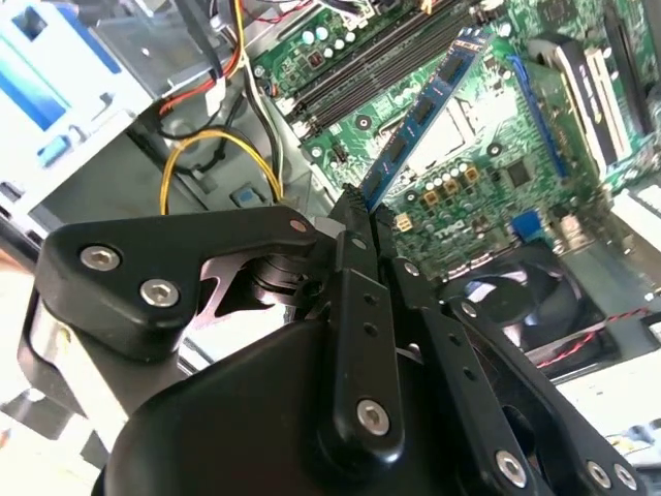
Q1. How far apart, point to point, are the ram near <426, 106> and the spot at pixel <309, 123>? In m, please. Just the number.
A1. 0.168

Q2. Which has more distance from the camera: the spot at pixel <309, 123> or the ram near <426, 106>?
A2. spot at pixel <309, 123>

Q3. Between the spot at pixel <121, 292> and the spot at pixel <606, 401>, how far is it? In m, please. Just the number.
A3. 0.271

Q4. Give me the range from the camera to the spot at pixel <127, 158>. In m, please. Just the number.
A4. 0.306

